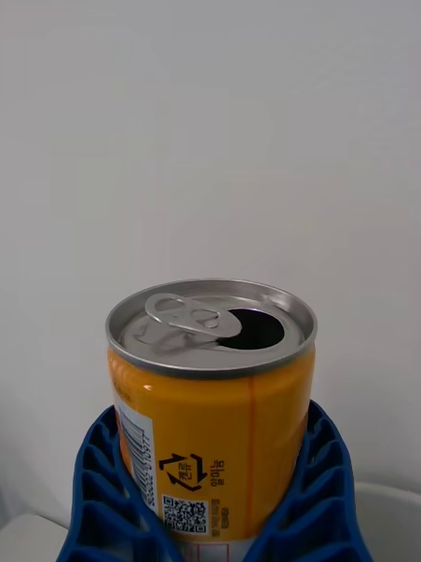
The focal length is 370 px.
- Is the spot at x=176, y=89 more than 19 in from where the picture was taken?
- No
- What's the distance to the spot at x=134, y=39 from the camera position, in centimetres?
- 20.1 cm
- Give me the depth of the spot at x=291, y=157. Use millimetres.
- 184 mm
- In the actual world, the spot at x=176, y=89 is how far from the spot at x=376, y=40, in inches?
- 4.0 in
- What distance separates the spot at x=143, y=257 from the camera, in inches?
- 10.3 in
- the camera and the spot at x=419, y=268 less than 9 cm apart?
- No
